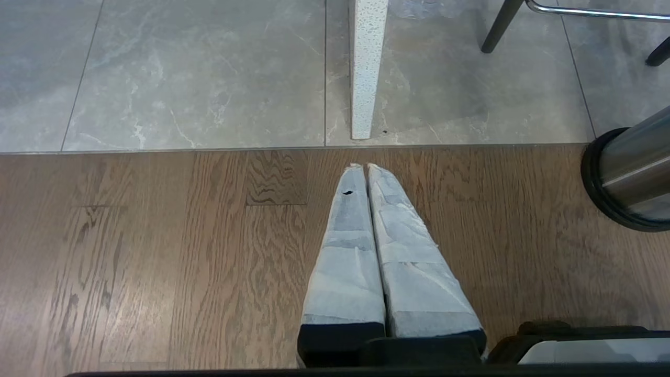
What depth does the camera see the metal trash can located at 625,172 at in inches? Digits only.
24.6
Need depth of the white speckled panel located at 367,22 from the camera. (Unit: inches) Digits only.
17.7
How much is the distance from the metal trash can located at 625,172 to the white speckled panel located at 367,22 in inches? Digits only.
22.0
